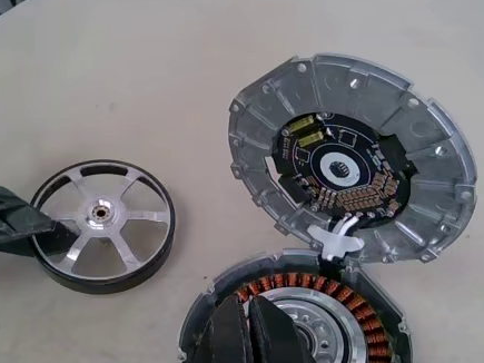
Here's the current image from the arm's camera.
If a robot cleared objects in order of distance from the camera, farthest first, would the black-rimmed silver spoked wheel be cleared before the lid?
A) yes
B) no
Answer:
A
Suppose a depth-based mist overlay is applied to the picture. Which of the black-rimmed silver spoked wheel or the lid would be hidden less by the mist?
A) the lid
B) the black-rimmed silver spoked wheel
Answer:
A
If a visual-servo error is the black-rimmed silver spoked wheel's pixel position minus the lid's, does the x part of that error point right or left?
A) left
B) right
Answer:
A
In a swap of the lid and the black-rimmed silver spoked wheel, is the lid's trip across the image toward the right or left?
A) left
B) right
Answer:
A
